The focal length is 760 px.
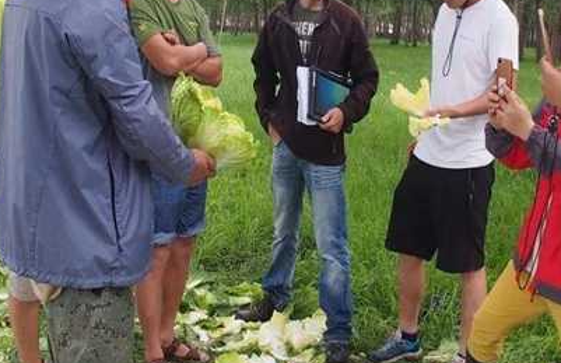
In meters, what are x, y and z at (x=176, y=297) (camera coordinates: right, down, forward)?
(-0.56, 0.63, 4.10)

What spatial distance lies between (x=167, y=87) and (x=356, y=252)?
2539 millimetres

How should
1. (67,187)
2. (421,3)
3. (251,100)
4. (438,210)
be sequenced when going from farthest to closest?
(421,3)
(251,100)
(438,210)
(67,187)

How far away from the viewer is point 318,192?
425cm

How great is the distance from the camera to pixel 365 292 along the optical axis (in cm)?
506

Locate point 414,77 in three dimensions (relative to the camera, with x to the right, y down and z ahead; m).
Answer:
(3.67, -2.83, 20.78)

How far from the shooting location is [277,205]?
4586mm

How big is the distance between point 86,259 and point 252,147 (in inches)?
44.0

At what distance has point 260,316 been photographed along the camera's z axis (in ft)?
15.6

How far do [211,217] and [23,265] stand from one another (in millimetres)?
3970

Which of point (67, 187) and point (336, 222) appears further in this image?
point (336, 222)

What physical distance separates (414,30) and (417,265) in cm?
4778

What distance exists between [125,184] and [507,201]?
5.11 m

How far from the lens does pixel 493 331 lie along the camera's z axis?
3312mm

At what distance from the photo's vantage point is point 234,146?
10.3 feet

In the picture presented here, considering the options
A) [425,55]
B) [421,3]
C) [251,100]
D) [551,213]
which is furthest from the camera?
[421,3]

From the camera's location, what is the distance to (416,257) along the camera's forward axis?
13.5 feet

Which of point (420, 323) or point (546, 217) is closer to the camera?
point (546, 217)

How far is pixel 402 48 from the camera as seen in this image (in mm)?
45529

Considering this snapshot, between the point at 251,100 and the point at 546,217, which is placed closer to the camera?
the point at 546,217

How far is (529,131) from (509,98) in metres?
0.14

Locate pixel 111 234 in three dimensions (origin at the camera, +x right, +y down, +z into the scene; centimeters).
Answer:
(-53, 17, 238)

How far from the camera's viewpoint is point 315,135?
13.9ft
